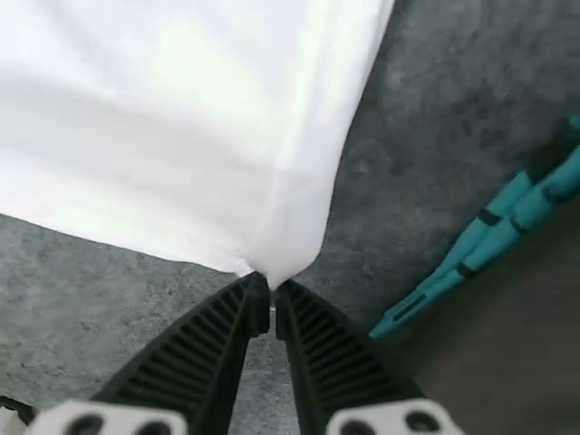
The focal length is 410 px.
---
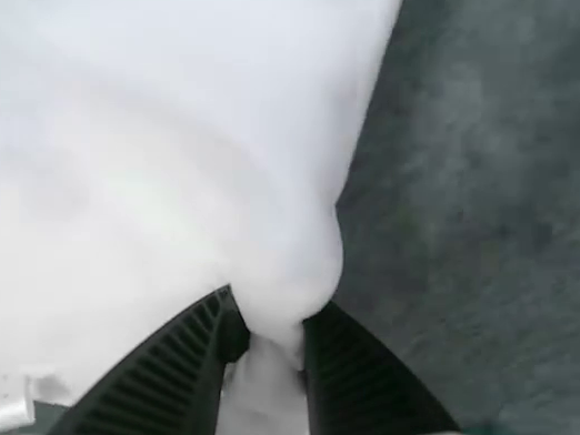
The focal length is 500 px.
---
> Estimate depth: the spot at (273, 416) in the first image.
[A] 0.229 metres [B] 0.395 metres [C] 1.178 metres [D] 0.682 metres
[A]
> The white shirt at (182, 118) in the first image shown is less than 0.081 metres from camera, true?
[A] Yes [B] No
[B]
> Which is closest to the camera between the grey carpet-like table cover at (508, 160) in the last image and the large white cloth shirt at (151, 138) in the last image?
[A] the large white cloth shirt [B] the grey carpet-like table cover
[A]
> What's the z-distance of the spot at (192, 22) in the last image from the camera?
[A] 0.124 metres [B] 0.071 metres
[A]
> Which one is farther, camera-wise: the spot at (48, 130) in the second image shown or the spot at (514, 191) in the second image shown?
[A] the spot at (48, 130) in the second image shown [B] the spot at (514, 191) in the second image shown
[B]
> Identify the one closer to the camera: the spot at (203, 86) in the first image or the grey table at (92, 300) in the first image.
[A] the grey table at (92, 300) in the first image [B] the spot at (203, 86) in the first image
[B]
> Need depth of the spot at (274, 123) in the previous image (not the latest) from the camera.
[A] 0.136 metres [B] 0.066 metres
[A]
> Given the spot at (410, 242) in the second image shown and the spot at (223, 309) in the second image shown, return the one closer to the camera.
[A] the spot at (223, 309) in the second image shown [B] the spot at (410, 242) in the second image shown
[A]
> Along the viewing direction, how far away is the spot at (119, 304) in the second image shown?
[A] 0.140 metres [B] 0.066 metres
[A]
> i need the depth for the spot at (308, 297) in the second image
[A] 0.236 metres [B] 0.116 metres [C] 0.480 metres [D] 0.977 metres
[B]
